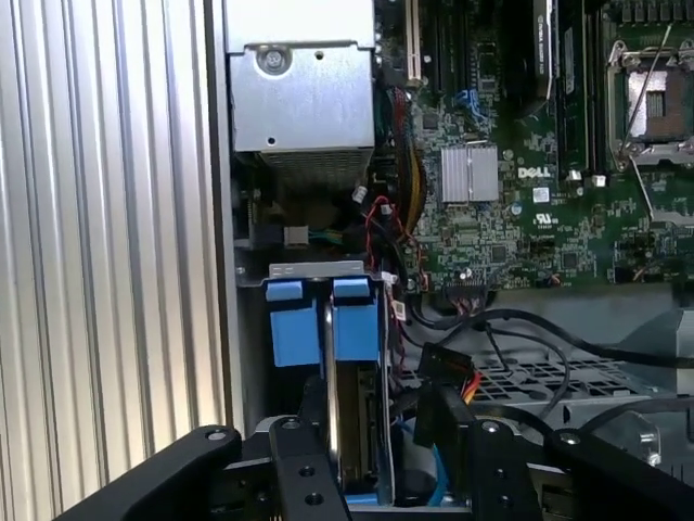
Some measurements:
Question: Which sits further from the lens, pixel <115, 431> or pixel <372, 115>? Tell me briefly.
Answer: Pixel <115, 431>, I'd say.

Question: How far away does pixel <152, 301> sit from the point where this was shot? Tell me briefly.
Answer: Around 35.2 cm.

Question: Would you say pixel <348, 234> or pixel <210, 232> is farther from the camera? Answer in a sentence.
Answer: Pixel <210, 232> is farther.

